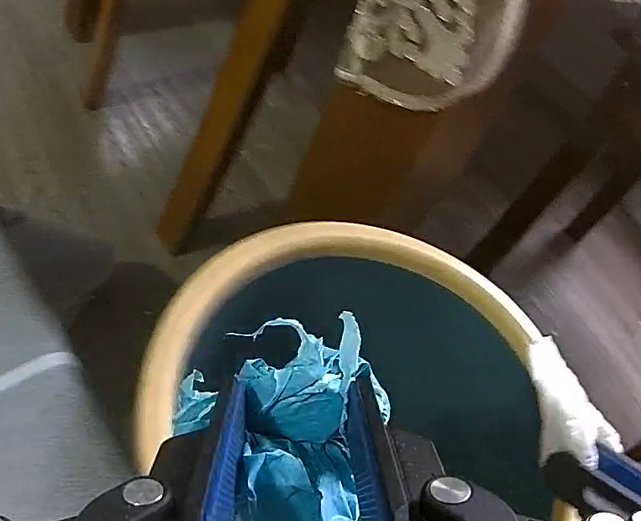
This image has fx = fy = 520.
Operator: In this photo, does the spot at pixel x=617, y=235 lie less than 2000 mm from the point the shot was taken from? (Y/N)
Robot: Y
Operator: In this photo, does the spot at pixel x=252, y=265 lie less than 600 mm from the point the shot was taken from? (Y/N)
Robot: Y
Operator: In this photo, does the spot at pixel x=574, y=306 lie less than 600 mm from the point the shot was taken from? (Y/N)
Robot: N
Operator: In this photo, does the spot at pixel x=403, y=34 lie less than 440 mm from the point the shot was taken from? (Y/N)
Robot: Y
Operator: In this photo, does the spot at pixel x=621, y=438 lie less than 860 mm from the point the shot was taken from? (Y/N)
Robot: Y
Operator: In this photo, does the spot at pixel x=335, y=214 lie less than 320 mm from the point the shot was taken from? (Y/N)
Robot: N
